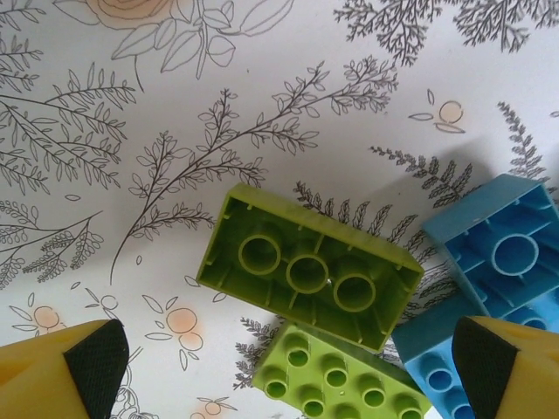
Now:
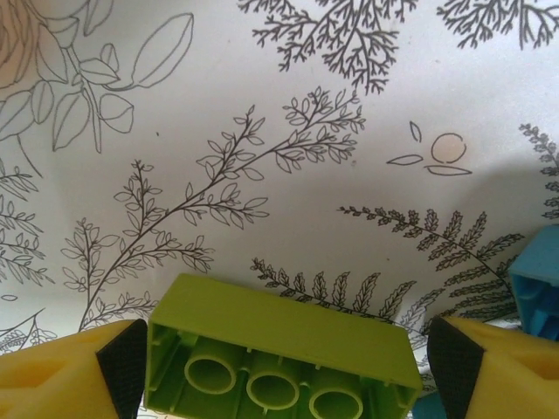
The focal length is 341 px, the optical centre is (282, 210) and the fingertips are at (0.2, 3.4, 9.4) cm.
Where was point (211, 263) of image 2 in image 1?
[262, 182]
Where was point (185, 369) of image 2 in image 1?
[240, 247]
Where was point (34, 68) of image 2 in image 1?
[168, 8]
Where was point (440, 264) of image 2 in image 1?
[437, 202]
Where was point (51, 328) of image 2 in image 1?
[101, 232]
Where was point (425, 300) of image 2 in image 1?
[422, 233]
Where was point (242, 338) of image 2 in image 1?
[294, 220]
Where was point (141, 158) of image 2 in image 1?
[230, 87]
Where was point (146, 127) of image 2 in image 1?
[240, 64]
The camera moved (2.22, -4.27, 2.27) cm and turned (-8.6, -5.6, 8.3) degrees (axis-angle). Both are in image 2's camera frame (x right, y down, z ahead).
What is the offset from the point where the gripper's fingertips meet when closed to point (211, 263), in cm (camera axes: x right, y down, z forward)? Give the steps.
Match in image 1: (262, 182)
Lens distortion: small
With the camera's turn undone = (262, 182) rotated by (8.6, 5.6, -8.3) degrees = (288, 131)
Parallax in y = 131 - 263 = -132 px
Pixels from centre = 131 - 210 = -79 px
Depth = (focal length × move down - pixels from centre × move ahead) / parallax = (341 × (-4.27) - (-79) × 2.27) / (-132) = (-1456.07 - (-179.33)) / (-132) = -1276.74 / (-132) = 9.7 cm
Right of the camera = (x - centre x) × depth / focal length = (211 - 282) × 9.7 / 341 = -2.0 cm
Down from the camera = (y - centre y) × depth / focal length = (263 - 210) × 9.7 / 341 = 1.5 cm
Offset = (right, down, depth) - fingertips = (-2.0, 1.5, 9.7) - (0.2, 3.4, 9.4) = (-2.2, -1.9, 0.3) cm
Between the fingers? maybe
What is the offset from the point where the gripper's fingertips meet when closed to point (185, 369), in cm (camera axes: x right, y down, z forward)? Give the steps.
Match in image 1: (240, 247)
Lens distortion: small
With the camera's turn undone = (240, 247) rotated by (8.6, 5.6, -8.3) degrees = (276, 199)
Parallax in y = 199 - 369 = -170 px
Pixels from centre = 199 - 210 = -11 px
Depth = (focal length × move down - pixels from centre × move ahead) / parallax = (341 × (-4.27) - (-11) × 2.27) / (-170) = (-1456.07 - (-24.97)) / (-170) = -1431.1 / (-170) = 8.4 cm
Right of the camera = (x - centre x) × depth / focal length = (185 - 282) × 8.4 / 341 = -2.4 cm
Down from the camera = (y - centre y) × depth / focal length = (369 - 210) × 8.4 / 341 = 3.9 cm
Offset = (right, down, depth) - fingertips = (-2.4, 3.9, 8.4) - (0.2, 3.4, 9.4) = (-2.6, 0.5, -1.0) cm
Between the fingers? maybe
